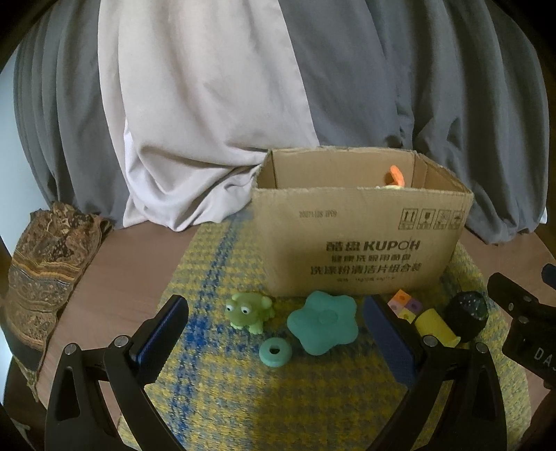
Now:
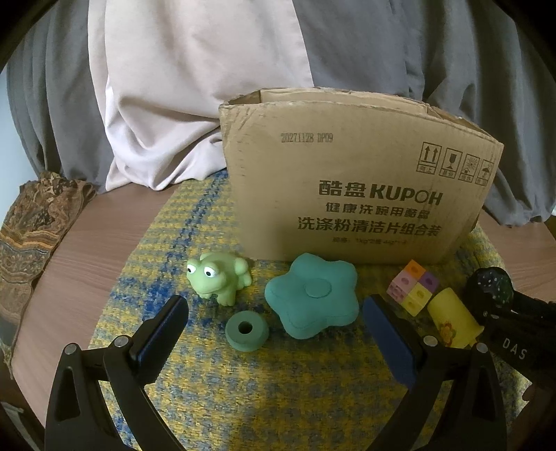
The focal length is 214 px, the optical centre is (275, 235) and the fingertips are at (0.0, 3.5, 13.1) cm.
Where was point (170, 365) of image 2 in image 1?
[214, 382]
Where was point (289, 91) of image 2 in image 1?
[297, 150]
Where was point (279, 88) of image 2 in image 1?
[289, 148]
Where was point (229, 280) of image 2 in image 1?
[258, 314]
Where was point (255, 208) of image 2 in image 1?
[278, 262]
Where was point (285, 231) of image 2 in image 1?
[301, 276]
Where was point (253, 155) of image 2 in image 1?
[278, 226]
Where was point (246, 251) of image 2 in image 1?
[268, 290]
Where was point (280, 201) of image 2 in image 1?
[297, 256]
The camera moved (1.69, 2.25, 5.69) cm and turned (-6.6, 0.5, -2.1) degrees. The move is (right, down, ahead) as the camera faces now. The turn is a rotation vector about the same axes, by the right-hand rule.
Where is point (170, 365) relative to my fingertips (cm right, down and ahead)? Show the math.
In image 1: (214, 382)
Lens distortion: too large to triangulate
Depth by eye ≈ 14.0 cm
Right of the camera ≈ -8.8 cm
Down from the camera ≈ 10.9 cm
From the fingertips = (right, down, depth) - fingertips = (-8.8, 10.9, 14.0) - (0.0, 3.5, 13.1) = (-8.8, 7.4, 0.9) cm
Is that point where the fingertips would close? no
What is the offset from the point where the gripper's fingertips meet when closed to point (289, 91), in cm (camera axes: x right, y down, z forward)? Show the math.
In image 1: (297, 150)
Lens distortion: too large to triangulate
Depth by eye ≈ 21.5 cm
Right of the camera ≈ 1.7 cm
Down from the camera ≈ -17.5 cm
From the fingertips = (right, down, depth) - fingertips = (1.7, -17.5, 21.5) - (0.0, 3.5, 13.1) = (1.7, -21.0, 8.4) cm
Is that point where the fingertips would close? no
